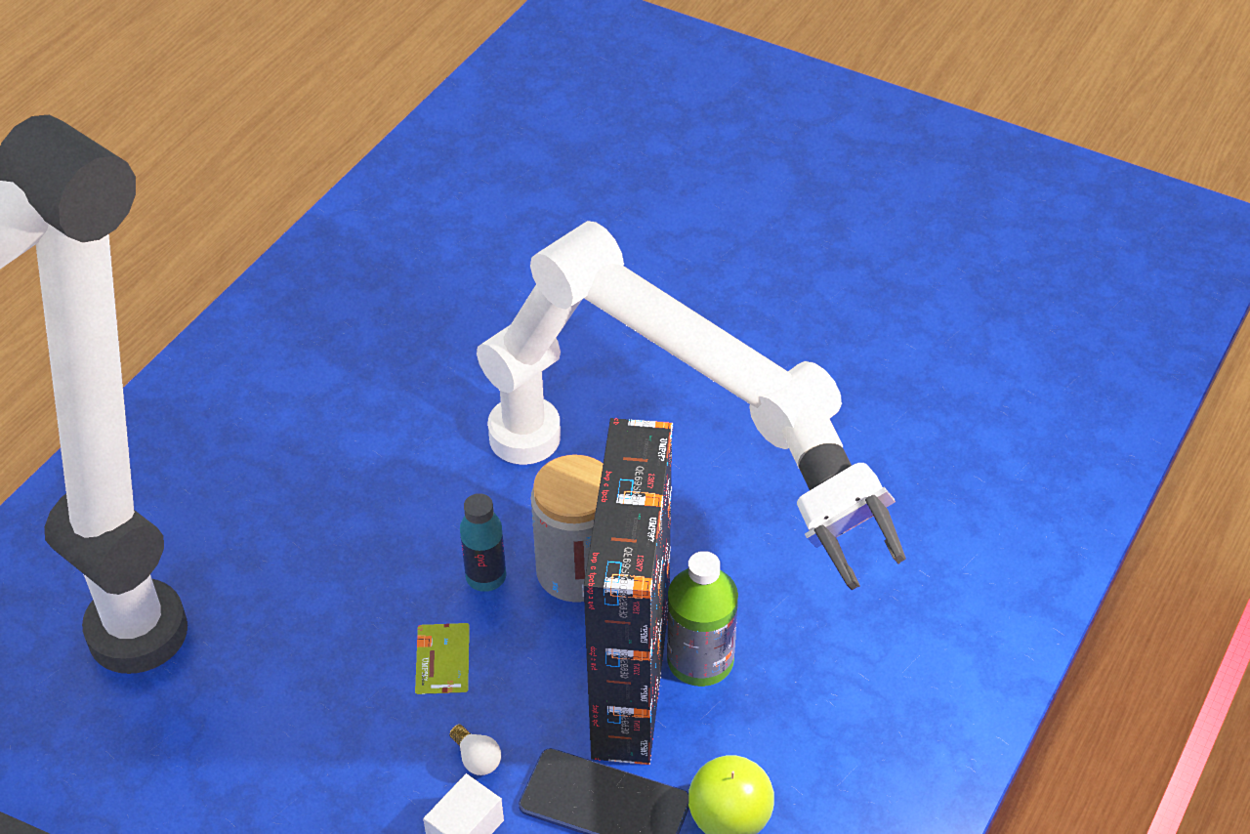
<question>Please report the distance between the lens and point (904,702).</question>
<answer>1.84 m</answer>
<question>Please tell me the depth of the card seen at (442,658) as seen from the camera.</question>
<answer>1.88 m</answer>
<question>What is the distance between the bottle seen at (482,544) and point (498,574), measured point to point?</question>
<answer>0.06 m</answer>
